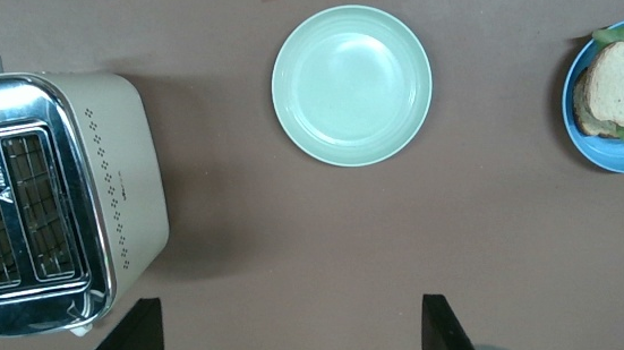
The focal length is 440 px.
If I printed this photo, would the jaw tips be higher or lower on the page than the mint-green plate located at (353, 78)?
lower
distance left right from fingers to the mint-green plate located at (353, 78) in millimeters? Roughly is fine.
49 millimetres to the right
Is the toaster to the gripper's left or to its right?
left
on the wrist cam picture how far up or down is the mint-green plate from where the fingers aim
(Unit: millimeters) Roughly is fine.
105 millimetres up
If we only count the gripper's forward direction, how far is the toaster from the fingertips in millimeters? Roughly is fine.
238 millimetres
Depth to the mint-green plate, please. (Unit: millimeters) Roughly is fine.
560 millimetres
